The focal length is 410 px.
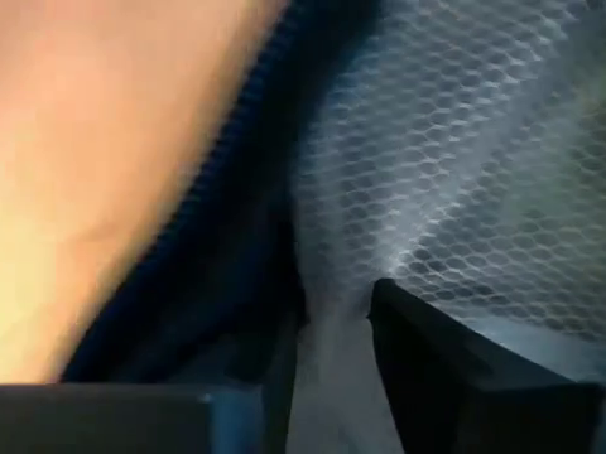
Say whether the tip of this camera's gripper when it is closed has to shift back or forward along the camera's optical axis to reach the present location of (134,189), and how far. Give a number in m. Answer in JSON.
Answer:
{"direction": "forward", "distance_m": 0.026}

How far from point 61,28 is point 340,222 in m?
0.111

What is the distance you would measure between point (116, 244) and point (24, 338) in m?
0.053

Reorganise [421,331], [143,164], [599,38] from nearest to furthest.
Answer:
1. [421,331]
2. [599,38]
3. [143,164]

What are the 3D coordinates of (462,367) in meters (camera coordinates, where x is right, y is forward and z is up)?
(0.024, 0.061, -0.021)

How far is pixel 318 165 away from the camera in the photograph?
0.116 m

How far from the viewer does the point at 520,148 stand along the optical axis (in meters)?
0.116

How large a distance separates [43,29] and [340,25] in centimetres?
9.8

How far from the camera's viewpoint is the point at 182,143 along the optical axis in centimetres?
13.1

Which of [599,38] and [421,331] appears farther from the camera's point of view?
[599,38]

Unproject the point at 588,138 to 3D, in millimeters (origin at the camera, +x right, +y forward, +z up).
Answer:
(80, 114, 25)

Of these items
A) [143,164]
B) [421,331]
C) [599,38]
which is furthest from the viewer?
[143,164]

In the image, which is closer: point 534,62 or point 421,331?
point 421,331

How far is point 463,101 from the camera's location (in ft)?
0.361

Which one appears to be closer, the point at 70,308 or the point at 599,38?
the point at 599,38

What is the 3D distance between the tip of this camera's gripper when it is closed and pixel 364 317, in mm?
18

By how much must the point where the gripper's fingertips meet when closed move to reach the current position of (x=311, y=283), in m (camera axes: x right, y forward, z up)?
(-0.007, 0.012, 0.002)

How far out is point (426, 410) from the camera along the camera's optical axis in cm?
7.1

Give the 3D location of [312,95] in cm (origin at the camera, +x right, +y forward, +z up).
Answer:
(0.3, 11.5, 3.7)

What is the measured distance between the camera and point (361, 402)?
0.127 m

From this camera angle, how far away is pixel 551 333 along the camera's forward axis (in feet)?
0.401

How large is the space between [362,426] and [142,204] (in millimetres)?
102

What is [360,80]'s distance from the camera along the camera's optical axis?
112 millimetres

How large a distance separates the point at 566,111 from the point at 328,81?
0.066 meters

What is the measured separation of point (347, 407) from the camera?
0.128m

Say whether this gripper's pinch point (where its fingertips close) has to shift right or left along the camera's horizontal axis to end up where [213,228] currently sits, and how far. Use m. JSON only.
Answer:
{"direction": "left", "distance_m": 0.038}

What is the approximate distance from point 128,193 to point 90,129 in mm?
25
